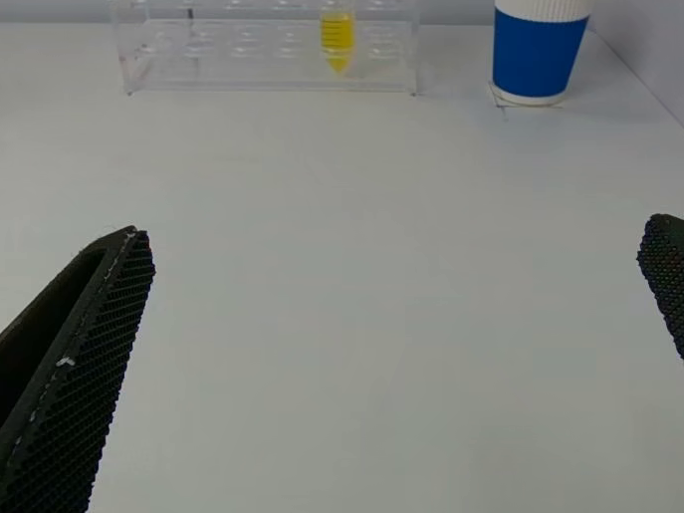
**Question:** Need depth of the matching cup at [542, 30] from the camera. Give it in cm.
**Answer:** About 46.7 cm.

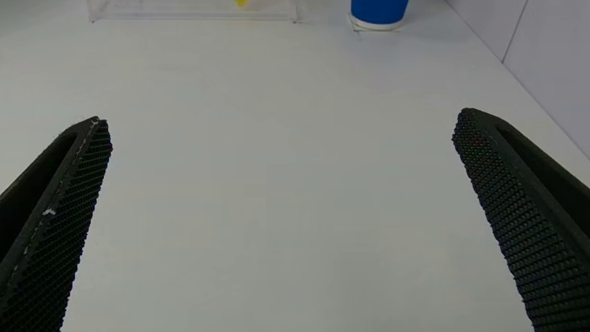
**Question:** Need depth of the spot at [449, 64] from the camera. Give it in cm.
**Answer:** About 46.1 cm.

